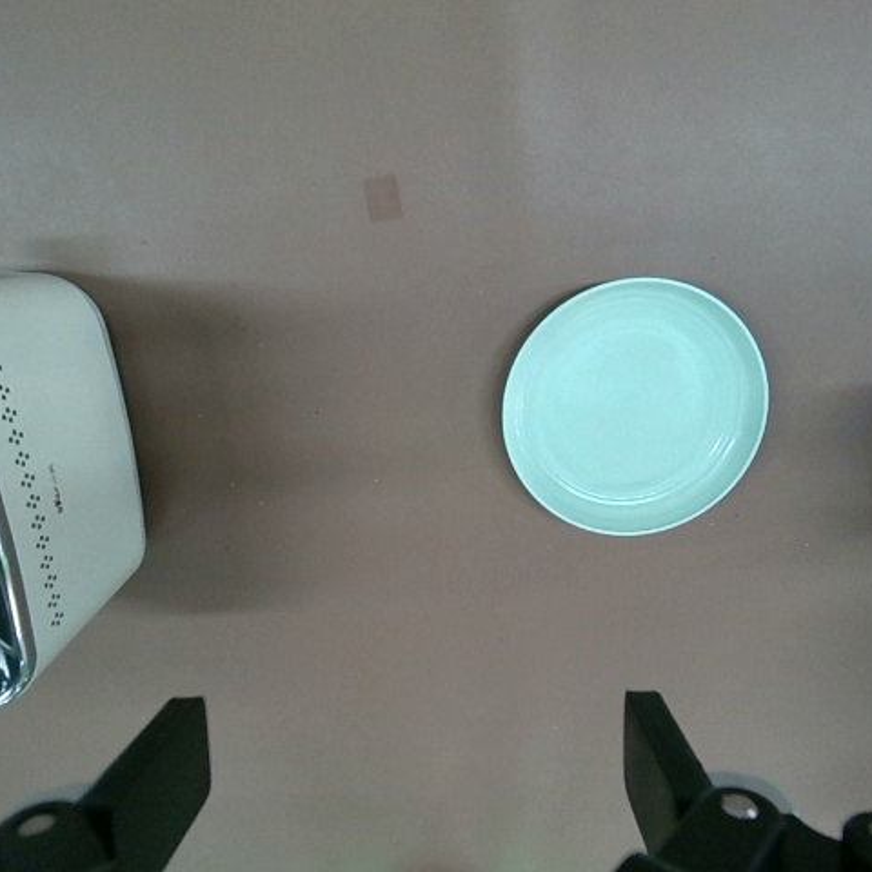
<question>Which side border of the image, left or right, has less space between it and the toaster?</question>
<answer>Left.</answer>
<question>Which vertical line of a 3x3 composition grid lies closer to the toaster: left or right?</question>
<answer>Left.</answer>
